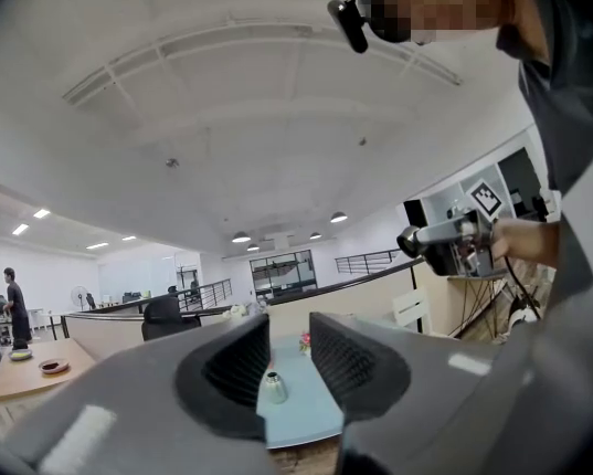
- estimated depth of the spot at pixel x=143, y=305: 207 cm
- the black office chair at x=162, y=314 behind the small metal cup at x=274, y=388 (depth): 41 cm
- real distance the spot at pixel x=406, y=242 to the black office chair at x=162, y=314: 134 cm
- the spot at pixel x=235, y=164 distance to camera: 305 cm
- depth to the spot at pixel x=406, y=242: 26 cm
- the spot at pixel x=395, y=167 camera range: 382 cm
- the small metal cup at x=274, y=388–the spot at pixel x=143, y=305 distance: 309 cm
